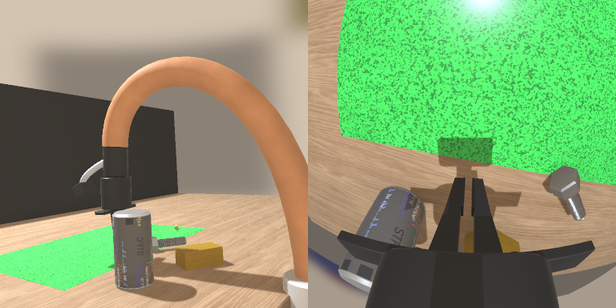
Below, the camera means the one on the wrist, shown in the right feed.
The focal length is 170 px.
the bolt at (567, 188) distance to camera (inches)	5.4
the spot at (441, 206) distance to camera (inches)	8.0
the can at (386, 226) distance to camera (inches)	5.5
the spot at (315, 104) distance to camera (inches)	5.6
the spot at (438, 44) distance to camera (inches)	4.5
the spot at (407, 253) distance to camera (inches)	1.8
